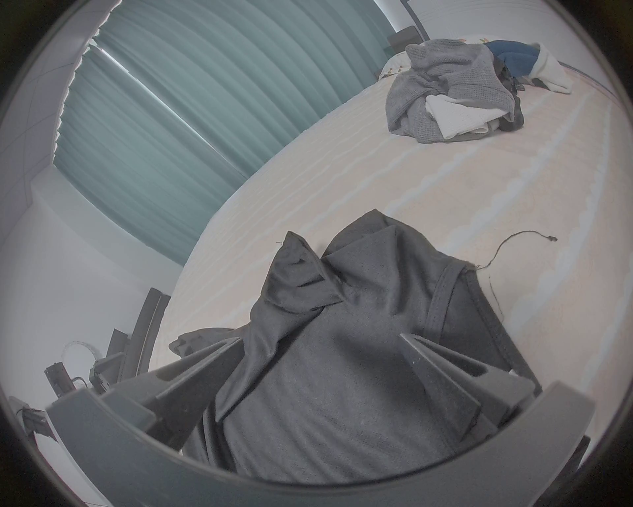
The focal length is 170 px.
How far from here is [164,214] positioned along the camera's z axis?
4.735 feet

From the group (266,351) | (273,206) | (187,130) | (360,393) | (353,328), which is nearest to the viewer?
(360,393)

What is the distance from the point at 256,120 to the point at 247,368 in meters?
1.479

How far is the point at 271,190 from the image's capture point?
0.513 metres

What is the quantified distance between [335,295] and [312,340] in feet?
0.152

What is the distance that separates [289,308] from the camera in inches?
6.59

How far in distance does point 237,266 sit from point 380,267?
312 mm

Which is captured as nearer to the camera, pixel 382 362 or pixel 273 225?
pixel 382 362

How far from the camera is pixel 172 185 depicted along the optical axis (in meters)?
1.252

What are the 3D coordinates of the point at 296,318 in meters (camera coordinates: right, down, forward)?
(-0.019, 0.063, 0.161)

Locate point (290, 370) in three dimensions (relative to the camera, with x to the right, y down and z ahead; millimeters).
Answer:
(-24, 110, 142)

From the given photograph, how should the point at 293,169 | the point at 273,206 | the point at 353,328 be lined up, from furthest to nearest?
the point at 293,169 → the point at 273,206 → the point at 353,328

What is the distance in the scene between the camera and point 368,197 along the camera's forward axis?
212mm

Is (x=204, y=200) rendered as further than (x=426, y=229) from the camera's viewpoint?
Yes

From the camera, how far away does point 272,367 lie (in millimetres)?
153

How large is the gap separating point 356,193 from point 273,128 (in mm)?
1296

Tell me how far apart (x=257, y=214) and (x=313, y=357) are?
40.9cm

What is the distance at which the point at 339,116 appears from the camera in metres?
0.615

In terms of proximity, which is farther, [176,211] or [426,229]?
[176,211]

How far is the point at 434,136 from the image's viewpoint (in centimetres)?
17.6

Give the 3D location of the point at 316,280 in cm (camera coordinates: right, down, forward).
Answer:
(0.0, 2.6, 16.6)

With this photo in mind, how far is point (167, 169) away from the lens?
3.735ft

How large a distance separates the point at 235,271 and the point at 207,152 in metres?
1.385
